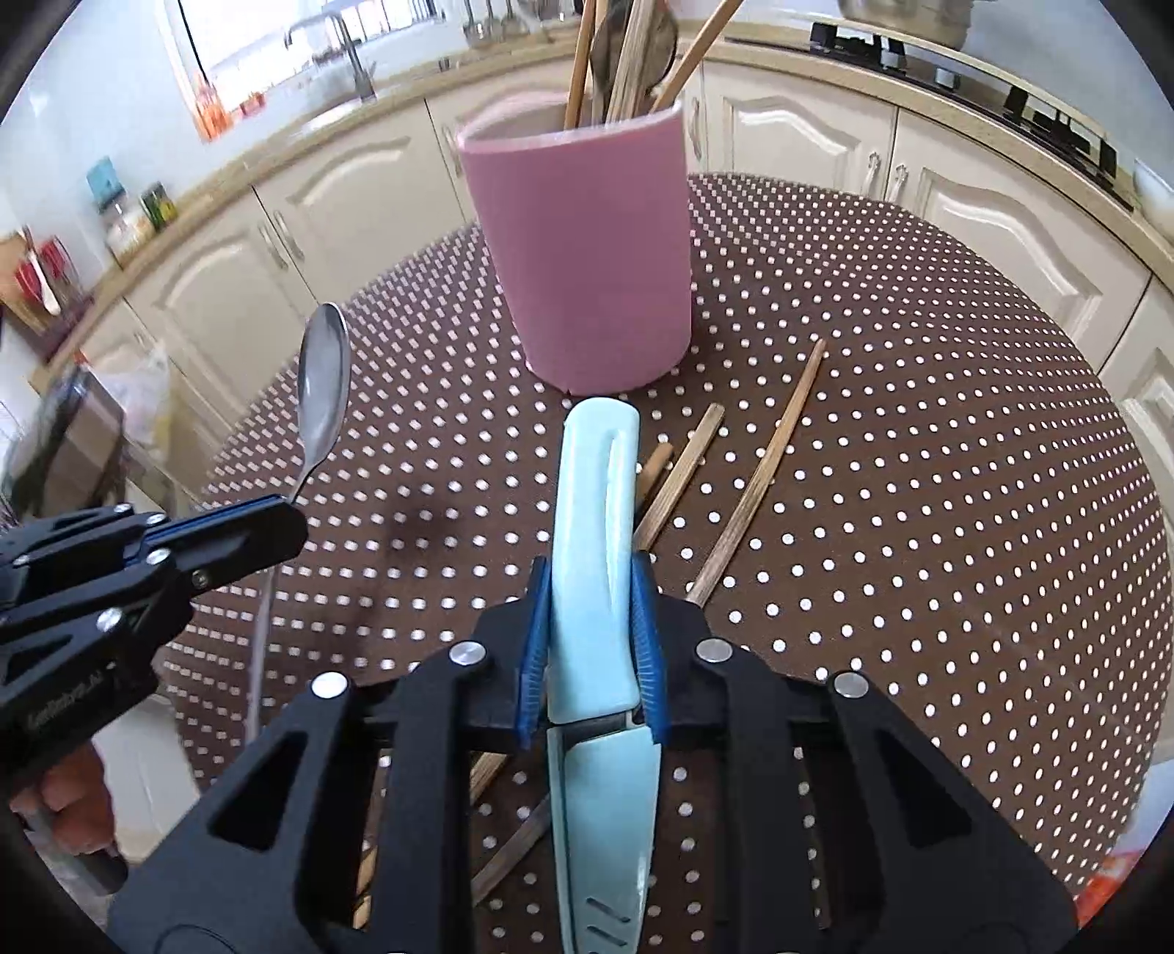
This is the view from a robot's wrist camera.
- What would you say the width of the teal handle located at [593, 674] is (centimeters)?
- 2.0 centimeters.
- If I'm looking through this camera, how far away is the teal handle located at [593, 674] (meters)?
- 0.101 meters.
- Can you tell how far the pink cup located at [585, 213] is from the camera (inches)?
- 4.9 inches.
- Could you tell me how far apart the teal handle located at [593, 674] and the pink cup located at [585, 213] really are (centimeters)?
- 12.9 centimeters.
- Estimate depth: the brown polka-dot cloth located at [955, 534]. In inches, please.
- 5.0 inches.
